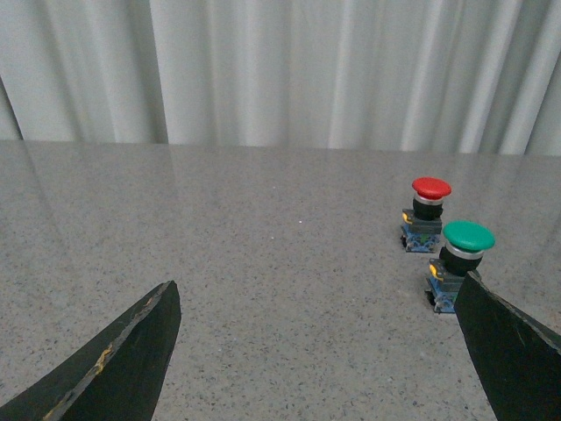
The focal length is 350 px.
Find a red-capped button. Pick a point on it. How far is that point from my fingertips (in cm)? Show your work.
Where the fingertips would meet: at (315, 279), depth ≈ 10.2 cm
Red-capped button: at (433, 189), depth ≈ 34.8 cm
Forward = object depth − fingertip depth = 34.8 − 10.2 = 24.6 cm
Right of the fingertips ≈ 14.3 cm
Down from the fingertips ≈ -4.5 cm
Straight-line distance = √(forward² + right² + down²) = √(24.6² + 14.3² + (-4.5)²) = 28.8 cm
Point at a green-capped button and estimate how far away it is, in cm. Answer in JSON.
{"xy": [468, 236], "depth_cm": 27.1}
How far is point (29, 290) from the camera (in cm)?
32.1
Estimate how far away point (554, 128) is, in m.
0.66
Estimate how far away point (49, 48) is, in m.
0.62
